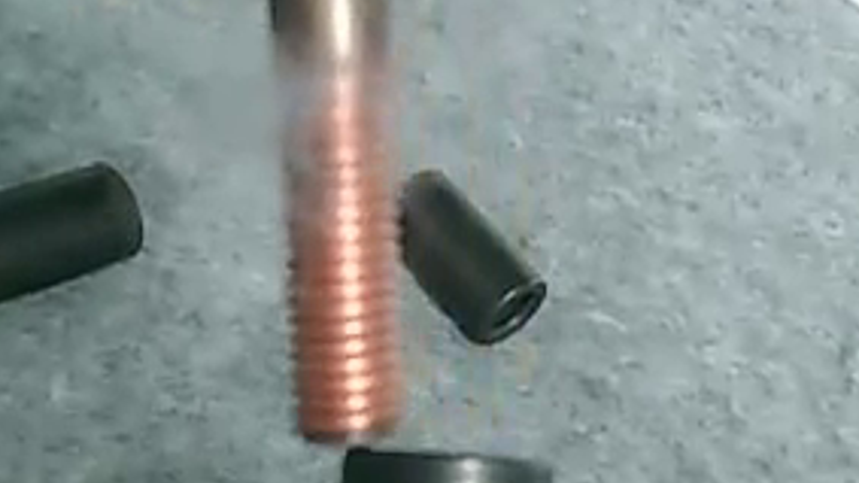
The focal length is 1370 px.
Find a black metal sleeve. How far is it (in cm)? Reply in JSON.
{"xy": [4, 244], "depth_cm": 22.5}
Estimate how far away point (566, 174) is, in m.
0.321
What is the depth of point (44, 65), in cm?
27.7
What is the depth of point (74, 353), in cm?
23.2
